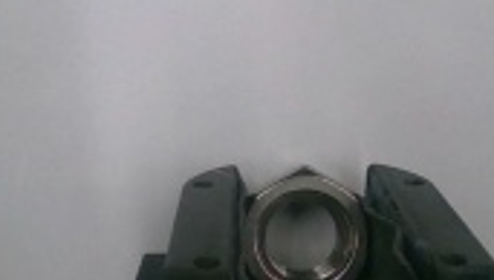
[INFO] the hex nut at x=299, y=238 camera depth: 9cm
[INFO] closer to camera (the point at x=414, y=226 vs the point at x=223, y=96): the point at x=414, y=226
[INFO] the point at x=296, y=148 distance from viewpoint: 11cm
